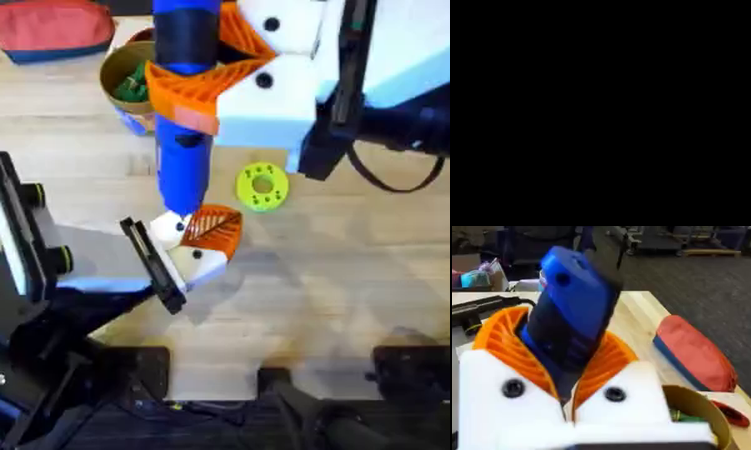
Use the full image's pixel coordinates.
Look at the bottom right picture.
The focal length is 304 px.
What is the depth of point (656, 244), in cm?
419.7
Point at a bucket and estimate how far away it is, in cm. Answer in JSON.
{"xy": [700, 413], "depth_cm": 53.3}
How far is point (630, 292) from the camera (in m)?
1.069
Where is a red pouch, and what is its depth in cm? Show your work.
Pixel: (694, 354)
Edge pixels: (661, 323), (730, 391)
Size in pixels = sqrt((730 - 661)**2 + (391 - 323)**2) = 97 px
Real size ~ 23.3 cm
Depth = focal length * real size / size in pixels = 304 * 23.3 / 97 = 73.0 cm
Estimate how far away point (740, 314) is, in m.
3.023
